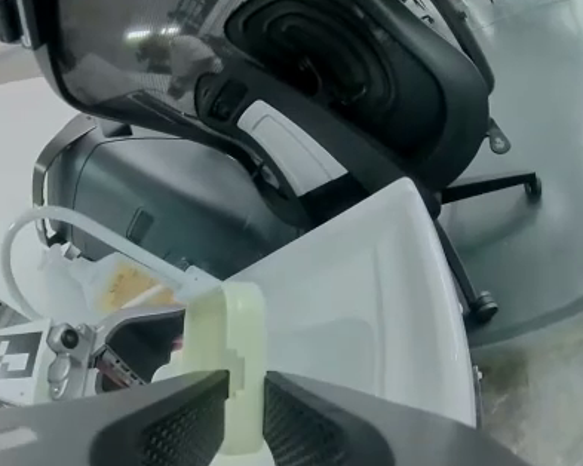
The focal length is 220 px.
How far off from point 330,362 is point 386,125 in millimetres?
300

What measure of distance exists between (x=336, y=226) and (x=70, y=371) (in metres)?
0.290

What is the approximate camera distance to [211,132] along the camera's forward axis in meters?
0.417

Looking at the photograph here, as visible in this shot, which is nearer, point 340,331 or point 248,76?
point 340,331

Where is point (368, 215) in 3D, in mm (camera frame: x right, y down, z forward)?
(75, -17, 221)

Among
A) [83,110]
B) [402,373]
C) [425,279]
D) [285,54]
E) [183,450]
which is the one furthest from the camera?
[83,110]

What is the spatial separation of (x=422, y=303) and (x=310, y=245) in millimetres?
142

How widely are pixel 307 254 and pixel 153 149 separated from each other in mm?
519

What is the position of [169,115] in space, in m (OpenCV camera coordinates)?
(-0.219, -0.231, 0.365)

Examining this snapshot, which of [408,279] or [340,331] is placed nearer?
[408,279]

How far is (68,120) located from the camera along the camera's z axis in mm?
380

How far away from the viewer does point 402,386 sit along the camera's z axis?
12.1 centimetres

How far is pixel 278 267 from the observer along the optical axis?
293 millimetres

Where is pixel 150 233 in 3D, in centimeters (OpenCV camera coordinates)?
(-37.4, -0.6, 52.6)

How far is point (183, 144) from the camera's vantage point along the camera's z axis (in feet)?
1.951

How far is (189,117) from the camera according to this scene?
0.377m

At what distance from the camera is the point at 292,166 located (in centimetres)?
33.5

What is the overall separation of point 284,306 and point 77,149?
1.999 feet

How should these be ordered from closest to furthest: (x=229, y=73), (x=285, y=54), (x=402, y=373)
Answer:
(x=402, y=373), (x=229, y=73), (x=285, y=54)

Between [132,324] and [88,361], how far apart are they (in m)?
0.055

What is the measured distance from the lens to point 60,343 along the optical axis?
0.111 meters

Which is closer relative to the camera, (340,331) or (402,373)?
(402,373)

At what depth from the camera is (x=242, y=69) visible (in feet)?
0.749
